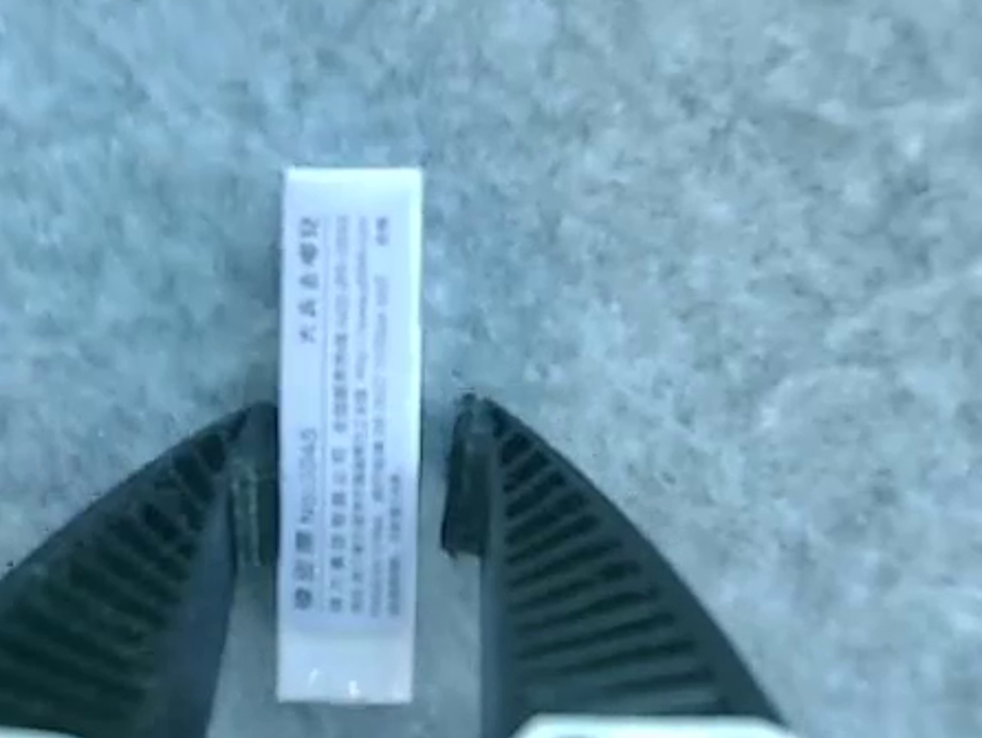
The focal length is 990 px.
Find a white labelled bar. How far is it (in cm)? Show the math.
Location: (353, 340)
Edges: (345, 701), (353, 170)
Apparent size = √((353 - 345)² + (701 - 170)²) = 531 px
Real size ≈ 6.5 cm
Distance from the camera = focal length · real size / apparent size = 990 · 6.5 / 531 = 12.1 cm
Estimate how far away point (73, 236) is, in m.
0.130
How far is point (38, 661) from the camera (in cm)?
8.5
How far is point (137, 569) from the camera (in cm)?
9.6
